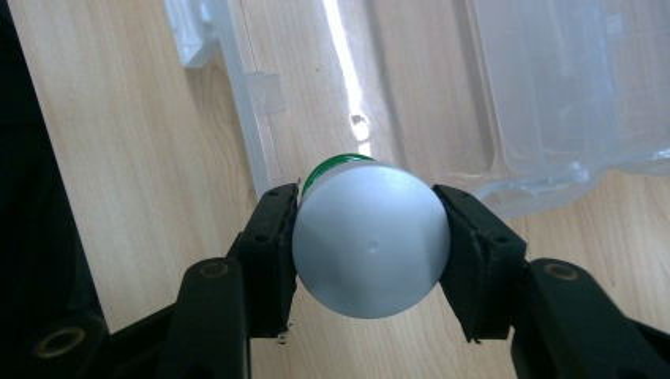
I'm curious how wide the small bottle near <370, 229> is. 39 mm.
